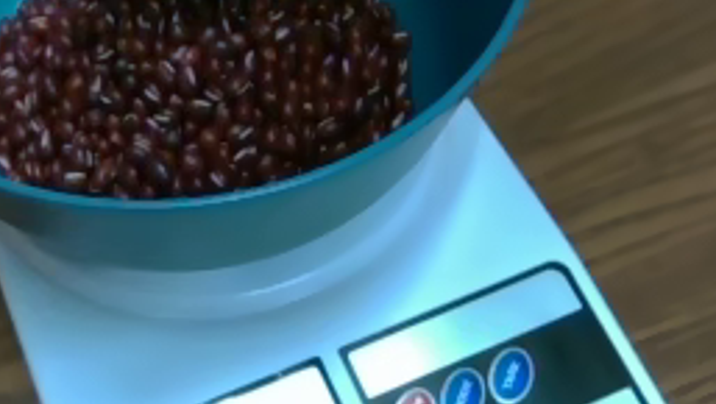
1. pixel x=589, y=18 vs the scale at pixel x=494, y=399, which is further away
pixel x=589, y=18
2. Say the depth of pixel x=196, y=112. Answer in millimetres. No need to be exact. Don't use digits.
two hundred thirty-three millimetres
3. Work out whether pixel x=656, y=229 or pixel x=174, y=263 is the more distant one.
pixel x=656, y=229
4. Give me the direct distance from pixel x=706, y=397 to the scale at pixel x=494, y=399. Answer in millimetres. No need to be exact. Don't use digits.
sixty-five millimetres
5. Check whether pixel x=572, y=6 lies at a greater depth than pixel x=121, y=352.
yep
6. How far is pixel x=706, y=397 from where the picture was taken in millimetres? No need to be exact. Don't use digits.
two hundred sixty-seven millimetres
